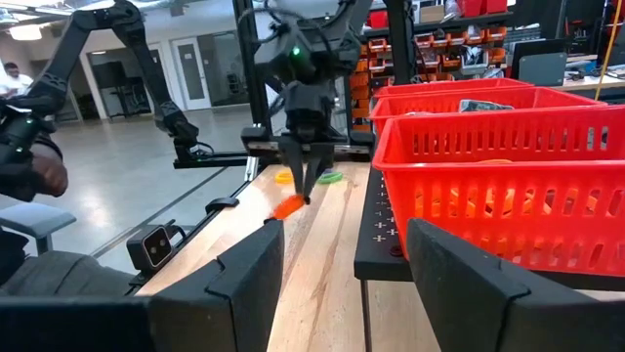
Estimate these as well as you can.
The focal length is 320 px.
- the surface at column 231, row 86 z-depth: 451.6 centimetres
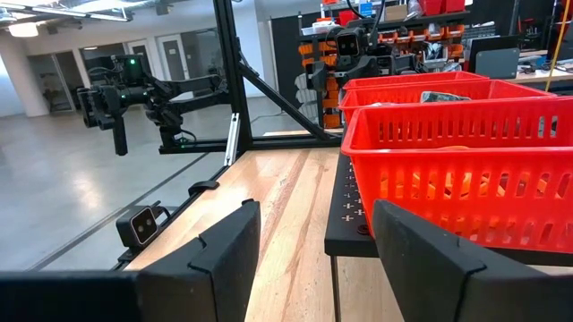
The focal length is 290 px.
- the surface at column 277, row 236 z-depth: 43.4 centimetres
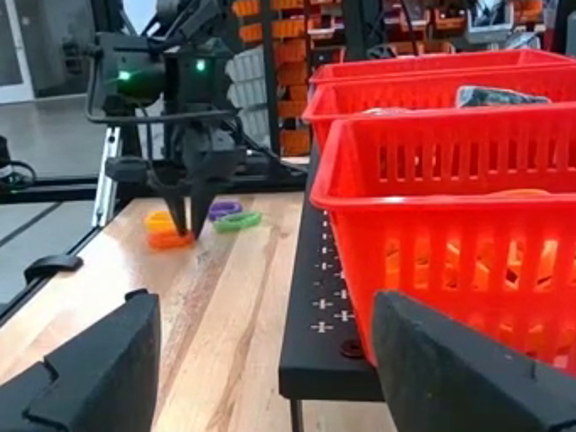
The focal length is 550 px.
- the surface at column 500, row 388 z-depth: 7.1 centimetres
